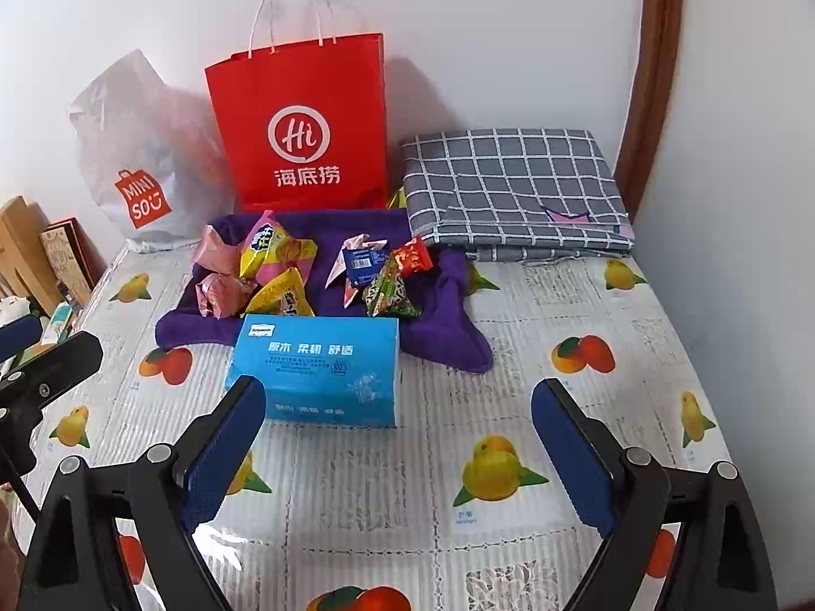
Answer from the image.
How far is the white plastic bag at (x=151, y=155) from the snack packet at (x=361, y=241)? 32.5 cm
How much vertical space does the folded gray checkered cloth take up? 10.9 cm
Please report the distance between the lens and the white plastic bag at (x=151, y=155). 38.0 cm
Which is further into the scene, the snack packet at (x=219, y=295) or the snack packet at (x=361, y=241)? the snack packet at (x=361, y=241)
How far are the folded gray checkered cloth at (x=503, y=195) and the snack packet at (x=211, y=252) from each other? 40.0 cm
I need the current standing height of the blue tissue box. 6.0 cm
